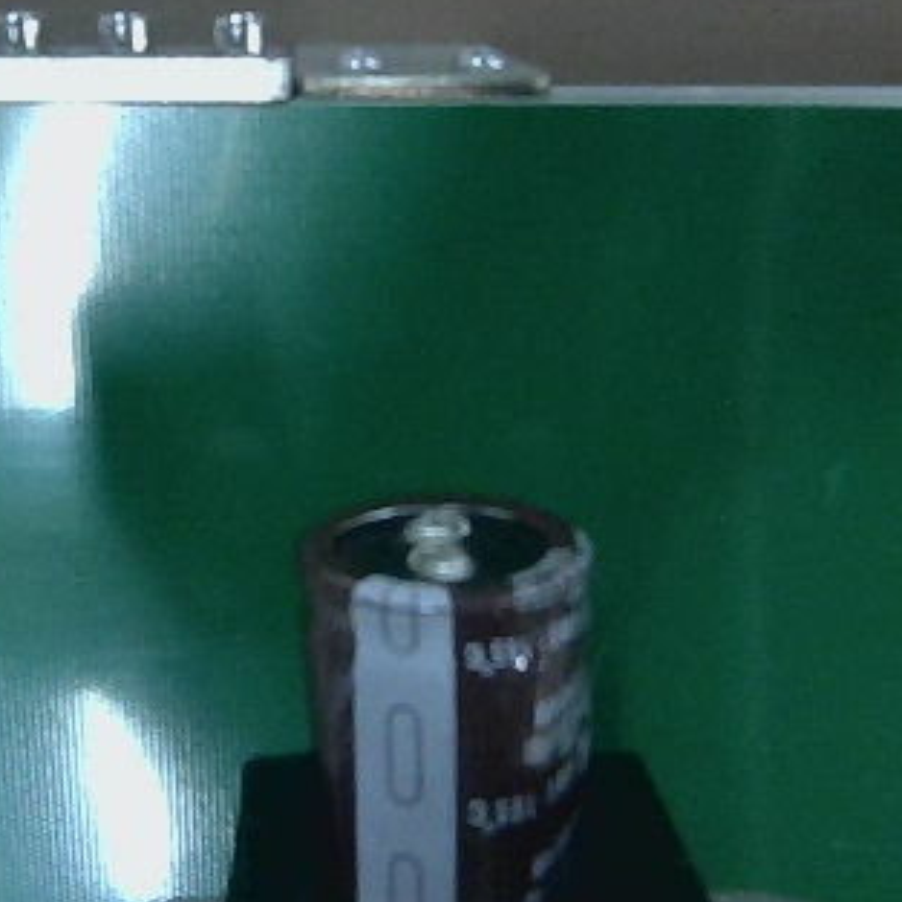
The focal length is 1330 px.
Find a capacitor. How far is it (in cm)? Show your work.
Position in the image: (448, 600)
Edges: (327, 772), (583, 772)
Size in the image = 583 − 327 = 256 px
Real size ≈ 2.8 cm
Depth = focal length × real size ÷ size in the image = 1330 × 2.8 ÷ 256 = 14.5 cm
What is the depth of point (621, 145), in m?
0.172
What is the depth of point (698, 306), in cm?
17.8
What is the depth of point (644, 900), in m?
0.123
